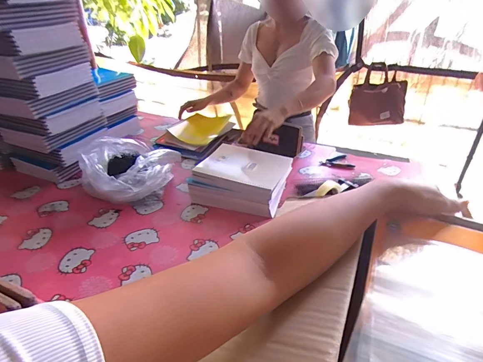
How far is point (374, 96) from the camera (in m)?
1.52
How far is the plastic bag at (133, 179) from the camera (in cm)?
96.5
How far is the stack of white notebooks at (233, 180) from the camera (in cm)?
97.0
